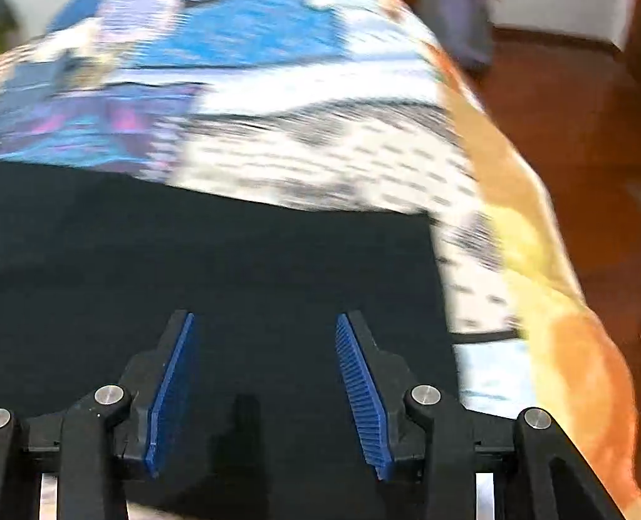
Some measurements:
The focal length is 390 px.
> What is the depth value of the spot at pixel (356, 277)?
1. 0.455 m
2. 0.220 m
2
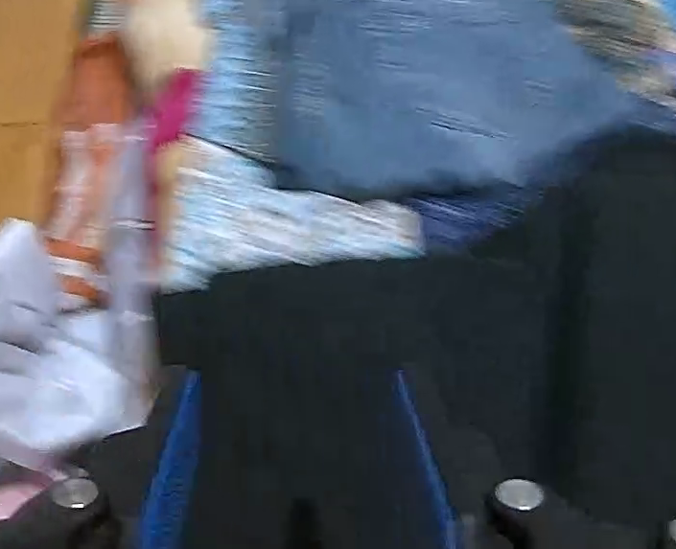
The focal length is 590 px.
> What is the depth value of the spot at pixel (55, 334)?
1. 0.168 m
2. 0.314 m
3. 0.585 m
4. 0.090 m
2
